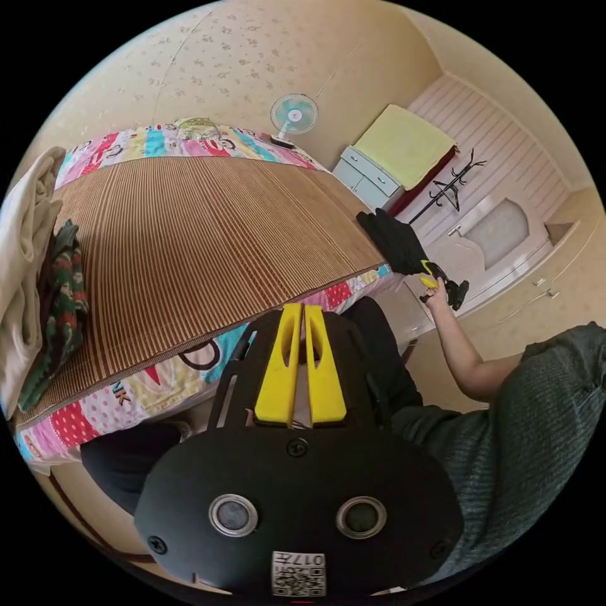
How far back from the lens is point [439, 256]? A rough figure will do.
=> Around 1.99 m
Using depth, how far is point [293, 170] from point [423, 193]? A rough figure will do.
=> Around 1.92 m
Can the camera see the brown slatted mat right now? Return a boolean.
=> True
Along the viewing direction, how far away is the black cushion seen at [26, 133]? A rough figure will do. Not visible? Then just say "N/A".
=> N/A
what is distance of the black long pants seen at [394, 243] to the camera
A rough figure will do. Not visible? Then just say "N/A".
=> Around 0.80 m
